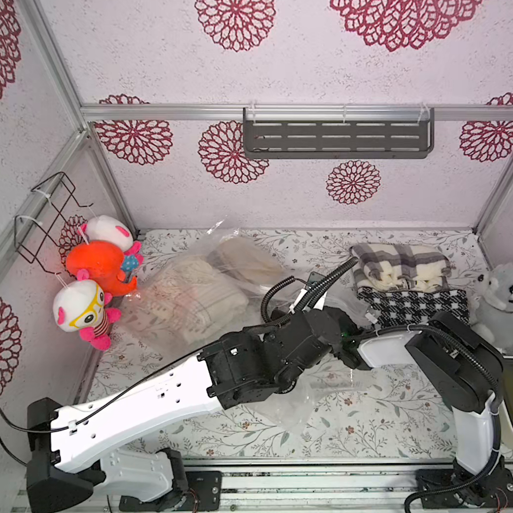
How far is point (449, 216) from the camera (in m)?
1.255
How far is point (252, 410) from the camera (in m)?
0.862
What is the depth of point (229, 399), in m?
0.443
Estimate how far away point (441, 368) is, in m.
0.523
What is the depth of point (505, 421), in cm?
78.3
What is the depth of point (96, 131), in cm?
99.4
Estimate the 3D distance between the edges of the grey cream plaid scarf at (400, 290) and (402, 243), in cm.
15.6
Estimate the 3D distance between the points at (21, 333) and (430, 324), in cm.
81.2
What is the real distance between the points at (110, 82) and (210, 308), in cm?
60.6
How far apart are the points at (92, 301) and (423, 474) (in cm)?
80.9
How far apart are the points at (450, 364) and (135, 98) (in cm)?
93.5
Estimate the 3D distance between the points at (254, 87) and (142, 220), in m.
0.607
